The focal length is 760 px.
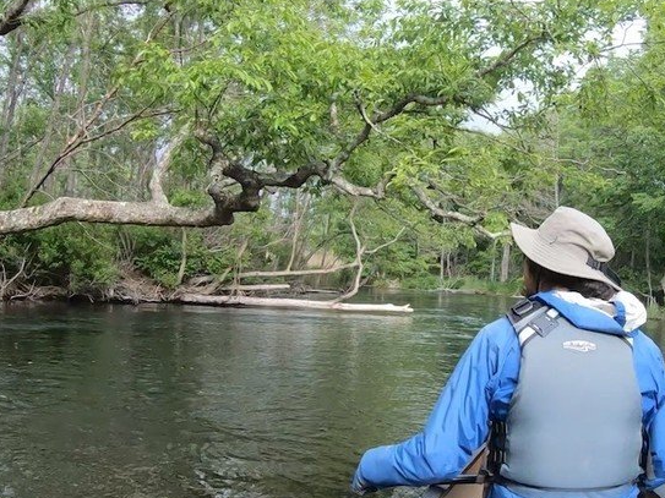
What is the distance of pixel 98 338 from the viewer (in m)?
12.9

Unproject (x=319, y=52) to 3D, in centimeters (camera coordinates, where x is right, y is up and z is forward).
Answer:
(-12, 247, 971)

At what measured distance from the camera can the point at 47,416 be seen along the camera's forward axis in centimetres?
711

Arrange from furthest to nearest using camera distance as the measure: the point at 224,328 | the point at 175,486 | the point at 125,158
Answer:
1. the point at 125,158
2. the point at 224,328
3. the point at 175,486

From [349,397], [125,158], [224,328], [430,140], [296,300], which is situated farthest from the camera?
[125,158]

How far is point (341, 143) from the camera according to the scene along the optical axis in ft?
36.6

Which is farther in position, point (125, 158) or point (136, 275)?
point (125, 158)

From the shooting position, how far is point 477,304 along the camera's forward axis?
102ft

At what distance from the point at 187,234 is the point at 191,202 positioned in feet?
7.79

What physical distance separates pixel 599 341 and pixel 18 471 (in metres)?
4.49

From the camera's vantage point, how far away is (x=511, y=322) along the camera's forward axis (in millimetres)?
2384

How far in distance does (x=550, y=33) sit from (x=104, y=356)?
7.50 meters

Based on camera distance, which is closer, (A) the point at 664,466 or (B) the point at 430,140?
(A) the point at 664,466

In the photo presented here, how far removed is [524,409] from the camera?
7.56 feet

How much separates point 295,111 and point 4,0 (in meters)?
5.47

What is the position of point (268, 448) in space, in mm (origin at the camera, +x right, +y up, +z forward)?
(-469, -1588, 6223)

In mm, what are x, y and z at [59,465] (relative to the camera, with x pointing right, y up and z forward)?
(-1841, -1505, 5684)

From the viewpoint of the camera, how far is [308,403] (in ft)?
26.4

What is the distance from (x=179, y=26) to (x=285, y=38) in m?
7.89

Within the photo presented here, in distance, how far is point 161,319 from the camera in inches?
662

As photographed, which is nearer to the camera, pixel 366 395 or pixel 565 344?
pixel 565 344

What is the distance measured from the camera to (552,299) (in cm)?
235

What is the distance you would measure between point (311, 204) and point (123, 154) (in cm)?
652
